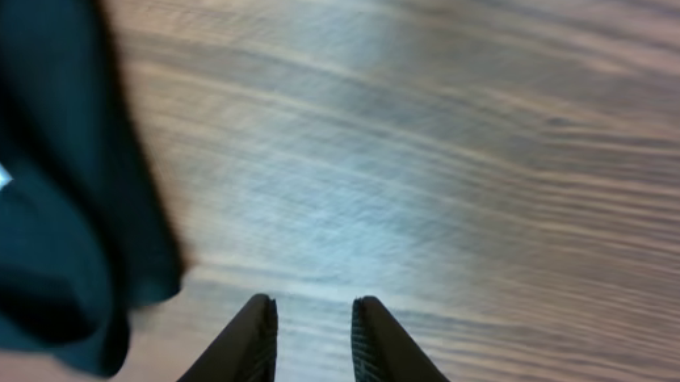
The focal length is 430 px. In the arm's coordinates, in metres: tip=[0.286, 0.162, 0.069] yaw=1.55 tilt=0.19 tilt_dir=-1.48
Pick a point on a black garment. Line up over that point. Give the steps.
Black garment: at (32, 260)
Where the gripper would land: (351, 166)
Gap right in the image ≈ -0.154 m
Gap up in the image ≈ -0.063 m
Image right, in the arm's axes = (cos(yaw), sin(yaw)) = (cos(1.55), sin(1.55)) = (0.021, 1.000)
Image up, in the arm's axes = (-sin(yaw), cos(yaw)) = (-1.000, 0.021)
Move = gap right × image right + gap up × image up = -0.154 × (0.021, 1.000) + (-0.063) × (-1.000, 0.021) = (0.060, -0.155) m
New position = tip + move = (0.286, 0.162) + (0.060, -0.155) = (0.346, 0.007) m
Distance to move = √(0.060² + (-0.155)²) = 0.166 m
Lined up already (within 0.02 m)? 0.166 ≥ 0.02, so no
